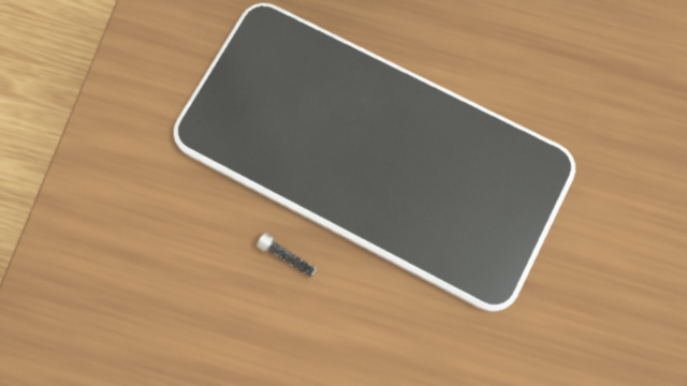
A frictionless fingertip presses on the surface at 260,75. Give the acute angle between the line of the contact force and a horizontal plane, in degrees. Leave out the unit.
90
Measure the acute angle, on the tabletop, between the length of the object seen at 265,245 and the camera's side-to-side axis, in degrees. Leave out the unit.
32
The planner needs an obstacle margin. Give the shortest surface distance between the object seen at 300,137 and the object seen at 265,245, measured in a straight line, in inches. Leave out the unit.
0.5
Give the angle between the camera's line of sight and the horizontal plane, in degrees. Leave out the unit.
76
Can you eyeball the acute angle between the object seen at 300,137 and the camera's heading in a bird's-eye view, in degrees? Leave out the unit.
61
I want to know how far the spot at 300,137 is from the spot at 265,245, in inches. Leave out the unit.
1.9
